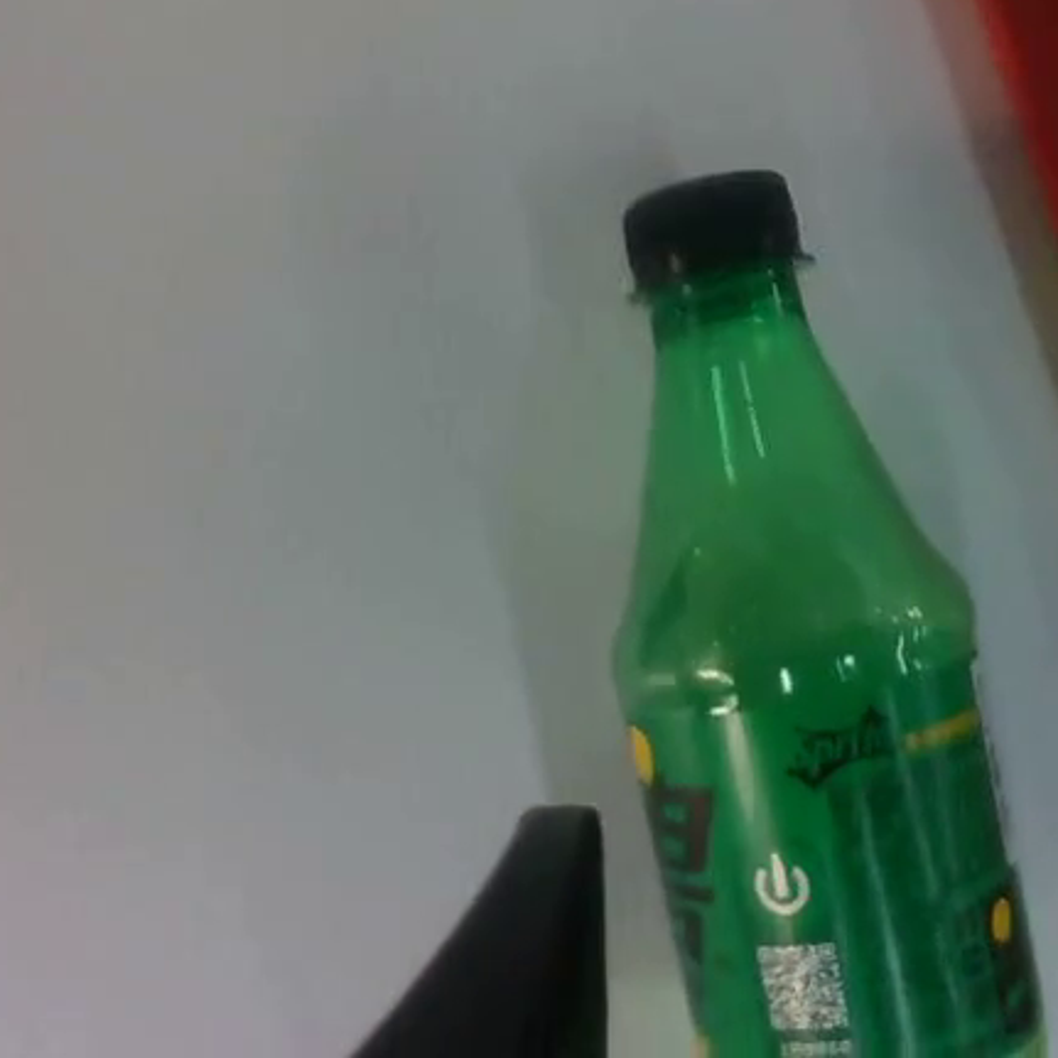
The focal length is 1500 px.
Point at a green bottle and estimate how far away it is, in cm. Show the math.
Location: (796, 639)
Endpoints: (618, 662), (968, 600)
Size in the image = √((968 - 618)² + (662 - 600)²) = 355 px
Real size ≈ 5.7 cm
Depth = focal length · real size / size in the image = 1500 · 5.7 / 355 = 24.1 cm
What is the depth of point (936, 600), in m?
0.233
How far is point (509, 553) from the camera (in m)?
0.268
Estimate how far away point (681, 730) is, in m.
0.230
